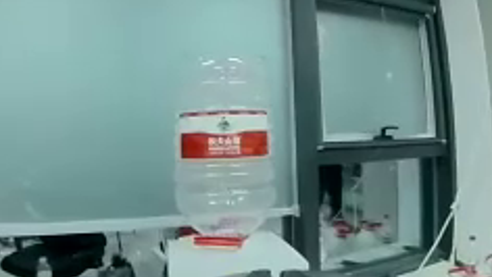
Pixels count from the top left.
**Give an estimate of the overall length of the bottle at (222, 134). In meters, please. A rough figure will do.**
0.41 m

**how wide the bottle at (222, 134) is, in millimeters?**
204 mm

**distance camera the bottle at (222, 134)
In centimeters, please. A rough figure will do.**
64 cm

